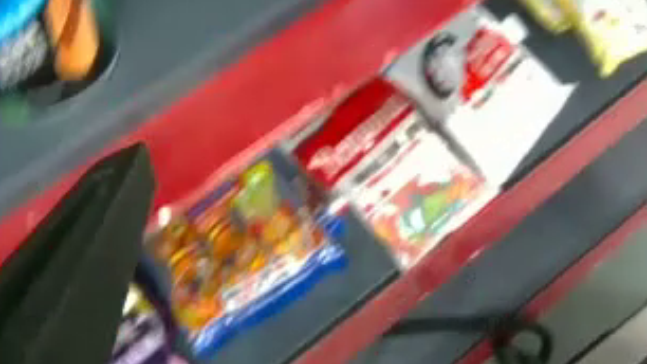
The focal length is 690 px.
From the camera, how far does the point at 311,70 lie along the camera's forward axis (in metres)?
0.304

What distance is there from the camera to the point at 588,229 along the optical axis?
1097 mm

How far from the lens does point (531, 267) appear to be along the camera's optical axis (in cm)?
107.6

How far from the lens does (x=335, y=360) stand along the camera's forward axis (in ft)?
2.140

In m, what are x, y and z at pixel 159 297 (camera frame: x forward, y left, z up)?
(0.662, 0.154, -0.110)

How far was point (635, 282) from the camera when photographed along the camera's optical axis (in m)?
1.137

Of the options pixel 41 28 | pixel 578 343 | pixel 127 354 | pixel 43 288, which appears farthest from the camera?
pixel 578 343

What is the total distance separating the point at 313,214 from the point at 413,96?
156 mm

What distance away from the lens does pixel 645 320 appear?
915 mm

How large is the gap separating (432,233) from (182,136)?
420 mm

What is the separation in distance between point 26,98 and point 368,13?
14.3 cm

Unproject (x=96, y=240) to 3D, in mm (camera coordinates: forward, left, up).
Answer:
(101, 32, -8)

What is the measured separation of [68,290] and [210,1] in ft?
0.745

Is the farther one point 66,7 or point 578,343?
point 578,343

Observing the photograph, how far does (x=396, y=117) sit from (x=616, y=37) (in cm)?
25.6

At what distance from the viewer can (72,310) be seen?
0.092m

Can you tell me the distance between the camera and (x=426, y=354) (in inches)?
40.53

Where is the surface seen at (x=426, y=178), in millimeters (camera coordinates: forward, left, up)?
(673, -101, 2)

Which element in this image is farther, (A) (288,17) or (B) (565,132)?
(B) (565,132)

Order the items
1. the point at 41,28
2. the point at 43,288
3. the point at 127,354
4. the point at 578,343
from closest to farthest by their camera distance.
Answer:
the point at 43,288
the point at 41,28
the point at 127,354
the point at 578,343

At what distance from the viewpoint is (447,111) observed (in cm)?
69.8

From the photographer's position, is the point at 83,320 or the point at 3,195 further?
the point at 3,195

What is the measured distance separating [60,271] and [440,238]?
23.51 inches
